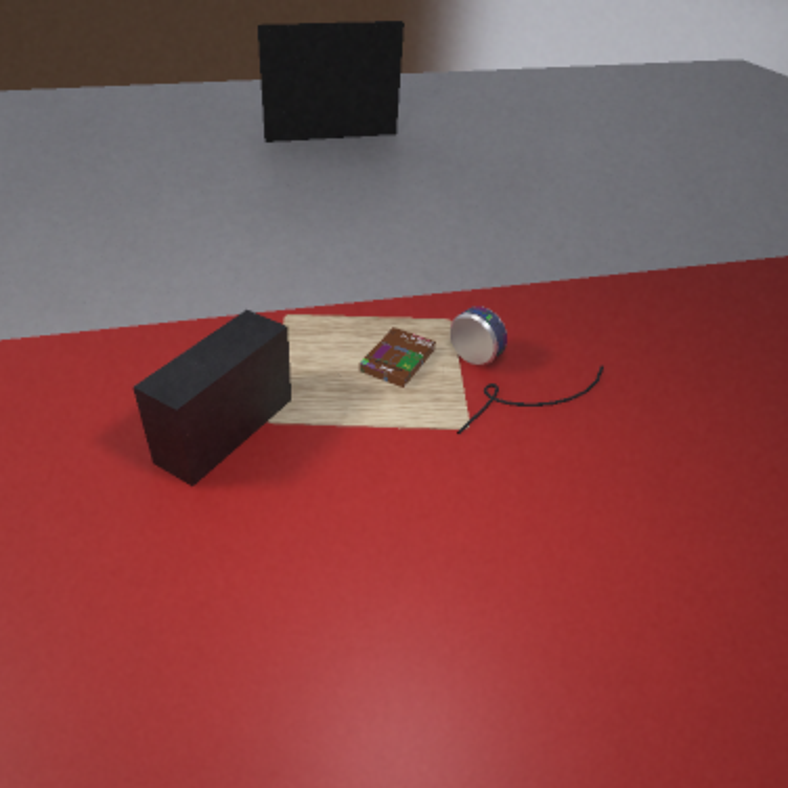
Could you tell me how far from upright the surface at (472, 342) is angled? about 0°
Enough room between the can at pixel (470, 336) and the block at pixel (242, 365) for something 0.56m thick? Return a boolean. false
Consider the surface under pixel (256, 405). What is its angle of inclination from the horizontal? about 90°
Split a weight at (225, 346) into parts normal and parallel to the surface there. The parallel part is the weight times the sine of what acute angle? about 0°
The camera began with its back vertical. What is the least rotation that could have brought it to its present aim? about 40°
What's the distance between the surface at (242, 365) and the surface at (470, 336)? about 0.36m
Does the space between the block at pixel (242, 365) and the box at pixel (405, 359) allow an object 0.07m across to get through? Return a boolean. true
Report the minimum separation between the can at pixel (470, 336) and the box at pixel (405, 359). about 0.02m
